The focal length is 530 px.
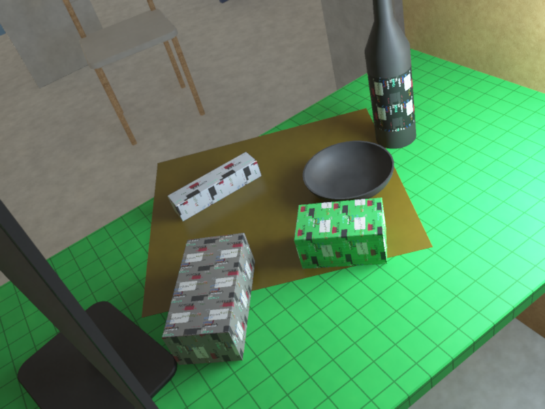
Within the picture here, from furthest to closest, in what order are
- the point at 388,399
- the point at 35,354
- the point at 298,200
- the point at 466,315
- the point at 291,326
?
the point at 298,200, the point at 35,354, the point at 291,326, the point at 466,315, the point at 388,399

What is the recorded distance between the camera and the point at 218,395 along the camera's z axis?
704 millimetres

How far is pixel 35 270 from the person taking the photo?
13.68 inches

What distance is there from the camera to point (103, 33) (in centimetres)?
268.5

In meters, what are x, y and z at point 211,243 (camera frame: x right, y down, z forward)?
(-0.094, 0.060, 0.824)

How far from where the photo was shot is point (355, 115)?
1.113 metres

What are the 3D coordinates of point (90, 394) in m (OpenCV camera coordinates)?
(-0.253, 0.263, 0.741)

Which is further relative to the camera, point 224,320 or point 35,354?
point 35,354

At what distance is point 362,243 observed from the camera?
0.776 metres

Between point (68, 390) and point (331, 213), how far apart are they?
457mm

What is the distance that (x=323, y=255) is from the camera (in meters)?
0.805

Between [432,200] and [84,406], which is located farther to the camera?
[432,200]

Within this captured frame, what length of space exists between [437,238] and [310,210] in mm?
198

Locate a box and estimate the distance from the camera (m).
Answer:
(211, 300), 0.737 m

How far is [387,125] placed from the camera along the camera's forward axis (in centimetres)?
96.8

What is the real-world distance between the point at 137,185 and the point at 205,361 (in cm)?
179.9

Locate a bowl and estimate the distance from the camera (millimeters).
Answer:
[349, 171], 975 millimeters

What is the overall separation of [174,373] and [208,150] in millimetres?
534

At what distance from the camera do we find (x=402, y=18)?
2.014 m
